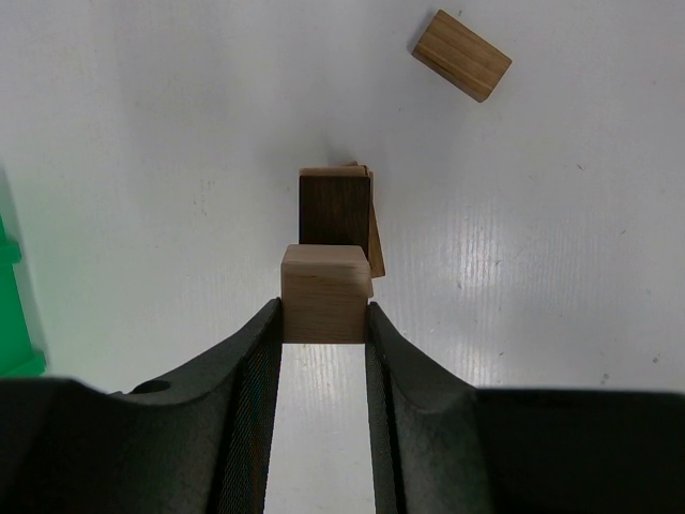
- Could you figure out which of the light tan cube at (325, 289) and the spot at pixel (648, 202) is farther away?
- The spot at pixel (648, 202).
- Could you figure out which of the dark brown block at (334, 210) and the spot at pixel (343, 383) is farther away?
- The spot at pixel (343, 383).
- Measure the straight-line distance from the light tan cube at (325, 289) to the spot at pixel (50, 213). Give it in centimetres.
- 27.7 centimeters.
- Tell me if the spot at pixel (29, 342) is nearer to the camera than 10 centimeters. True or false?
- False.
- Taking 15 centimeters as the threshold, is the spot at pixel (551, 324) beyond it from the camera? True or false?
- True.
